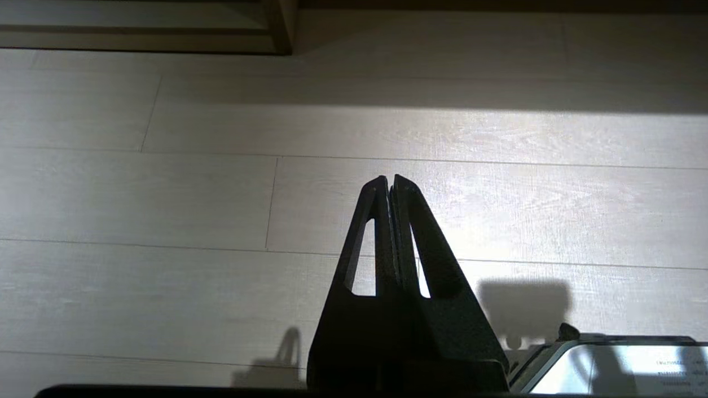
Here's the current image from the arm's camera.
(1) Tell me the distance from the viewpoint to the spot at (220,213). (in millimetres)
Solution: 715
(2) If I'm looking through this camera, how far away is the spot at (126,265)? (in millimetres)
Solution: 689
(3) How far is the spot at (18,44) from where the picture was taken? (in millimetres)
Solution: 844
(4) From this vantage point, how far off is the spot at (155,223)? (in millimetres)
Solution: 713
(5) Range to the spot at (136,271)? (in millimetres)
Solution: 685
(6) How far into the scene is the spot at (148,239), counting from the camera? (in millimetres)
Solution: 704
(7) Is the spot at (113,315) more distant from the camera than 1000 mm? Write 1 for yes and 0 for no.
Solution: 0
